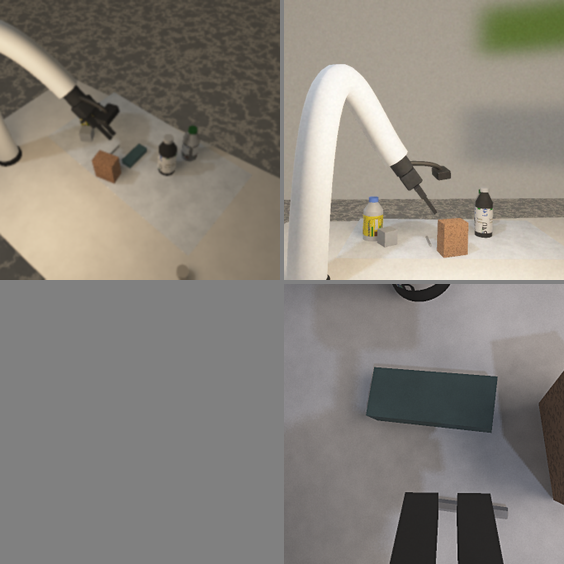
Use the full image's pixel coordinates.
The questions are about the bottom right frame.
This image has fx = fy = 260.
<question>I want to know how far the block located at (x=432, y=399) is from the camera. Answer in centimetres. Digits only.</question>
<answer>19.2</answer>
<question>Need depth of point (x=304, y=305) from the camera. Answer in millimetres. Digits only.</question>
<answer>261</answer>
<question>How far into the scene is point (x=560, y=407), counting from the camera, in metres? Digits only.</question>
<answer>0.140</answer>
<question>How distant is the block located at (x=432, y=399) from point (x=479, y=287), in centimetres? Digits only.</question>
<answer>11.0</answer>
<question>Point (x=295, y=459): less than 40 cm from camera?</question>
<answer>yes</answer>
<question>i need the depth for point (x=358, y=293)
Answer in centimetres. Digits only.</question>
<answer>24.9</answer>
